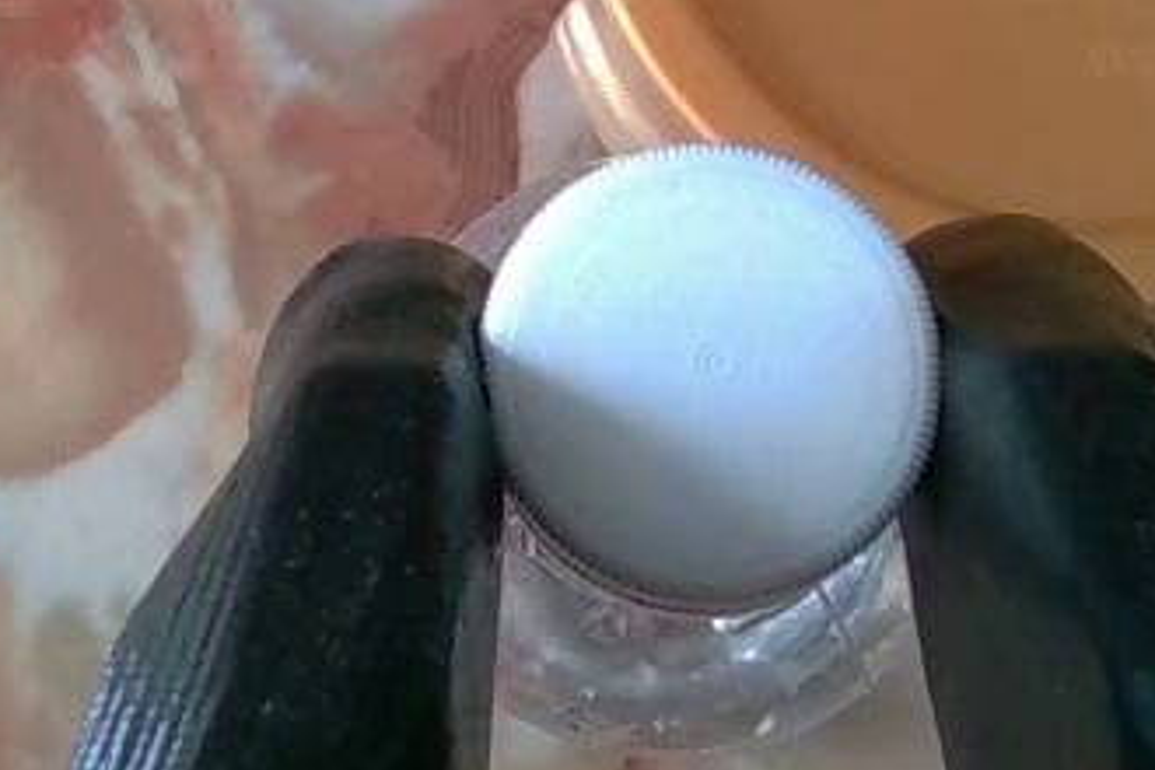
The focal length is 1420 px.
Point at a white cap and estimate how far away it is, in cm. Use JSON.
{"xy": [708, 341], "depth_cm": 8.2}
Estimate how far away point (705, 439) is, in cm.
8.1
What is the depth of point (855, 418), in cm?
8.1
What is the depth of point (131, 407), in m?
0.220
